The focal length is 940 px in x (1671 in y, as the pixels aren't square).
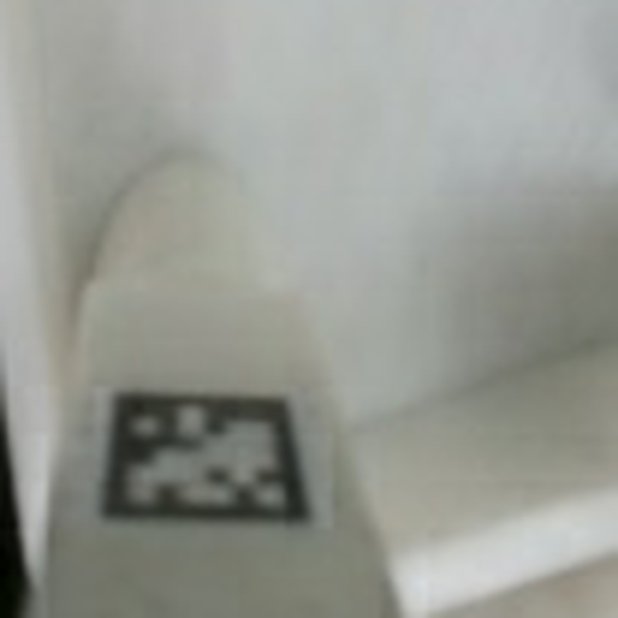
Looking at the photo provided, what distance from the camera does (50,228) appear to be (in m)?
0.153

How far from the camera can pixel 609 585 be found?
0.164m

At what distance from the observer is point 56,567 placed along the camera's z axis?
0.081 meters

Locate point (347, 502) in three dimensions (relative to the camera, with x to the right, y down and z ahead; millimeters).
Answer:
(4, 11, 94)

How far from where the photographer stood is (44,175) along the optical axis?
5.99 inches

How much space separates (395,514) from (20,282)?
71 mm

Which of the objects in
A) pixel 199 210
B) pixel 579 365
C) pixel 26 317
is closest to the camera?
pixel 26 317

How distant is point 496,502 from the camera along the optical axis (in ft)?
0.544

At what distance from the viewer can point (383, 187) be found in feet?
0.556

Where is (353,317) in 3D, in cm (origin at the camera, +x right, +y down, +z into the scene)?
(0.8, 0.1, 17.4)

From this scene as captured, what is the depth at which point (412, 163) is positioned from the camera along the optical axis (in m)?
0.169

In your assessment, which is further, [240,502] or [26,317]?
[26,317]

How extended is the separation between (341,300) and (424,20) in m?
0.032

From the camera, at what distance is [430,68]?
0.165 m

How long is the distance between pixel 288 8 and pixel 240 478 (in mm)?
74

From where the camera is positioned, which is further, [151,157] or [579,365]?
[579,365]

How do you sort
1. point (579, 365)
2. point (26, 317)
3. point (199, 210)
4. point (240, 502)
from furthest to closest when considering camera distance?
point (579, 365)
point (199, 210)
point (26, 317)
point (240, 502)

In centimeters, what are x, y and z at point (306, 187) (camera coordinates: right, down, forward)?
(-0.1, -1.2, 16.7)

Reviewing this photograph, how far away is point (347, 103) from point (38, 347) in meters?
0.059

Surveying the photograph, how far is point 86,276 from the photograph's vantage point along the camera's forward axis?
0.163 metres

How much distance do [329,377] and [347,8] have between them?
0.040 meters

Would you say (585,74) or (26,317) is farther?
(585,74)
